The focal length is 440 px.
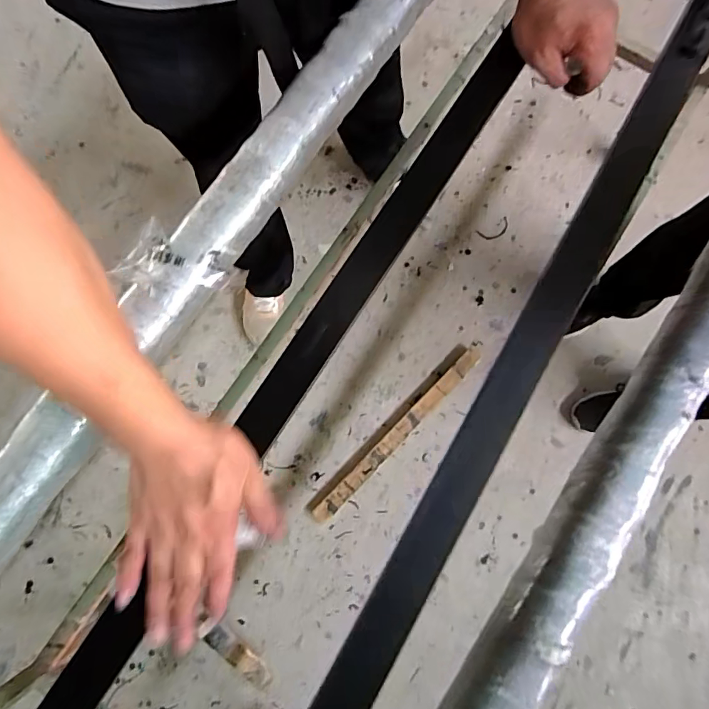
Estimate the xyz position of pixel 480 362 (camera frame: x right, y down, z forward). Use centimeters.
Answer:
(33.7, 2.1, 119.9)

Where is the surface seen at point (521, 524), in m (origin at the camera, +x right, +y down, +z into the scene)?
(0.430, 0.438, 1.148)

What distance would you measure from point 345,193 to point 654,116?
3.043 ft

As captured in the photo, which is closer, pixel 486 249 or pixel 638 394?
pixel 638 394

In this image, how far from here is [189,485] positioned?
1.132 feet

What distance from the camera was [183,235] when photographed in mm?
438

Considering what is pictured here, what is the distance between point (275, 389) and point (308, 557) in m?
0.85

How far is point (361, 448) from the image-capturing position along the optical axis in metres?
1.16

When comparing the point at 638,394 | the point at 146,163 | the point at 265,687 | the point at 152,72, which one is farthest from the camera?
the point at 146,163

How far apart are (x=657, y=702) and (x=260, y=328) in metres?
1.34

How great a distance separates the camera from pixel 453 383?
3.826ft

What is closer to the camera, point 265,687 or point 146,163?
point 265,687

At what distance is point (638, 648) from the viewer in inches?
43.36

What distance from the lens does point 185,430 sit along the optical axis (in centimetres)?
33.0

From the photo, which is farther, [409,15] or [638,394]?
[409,15]

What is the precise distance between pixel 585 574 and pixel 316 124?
505 millimetres

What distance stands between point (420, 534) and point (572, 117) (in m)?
1.49

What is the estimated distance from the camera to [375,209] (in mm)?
967

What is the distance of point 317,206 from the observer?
1.27 m

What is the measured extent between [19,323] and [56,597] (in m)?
1.19

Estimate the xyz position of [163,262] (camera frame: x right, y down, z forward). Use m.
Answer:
(-0.186, -0.089, 0.430)

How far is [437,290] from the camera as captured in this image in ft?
4.07

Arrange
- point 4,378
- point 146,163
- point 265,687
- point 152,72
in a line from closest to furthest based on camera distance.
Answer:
point 152,72 < point 265,687 < point 4,378 < point 146,163
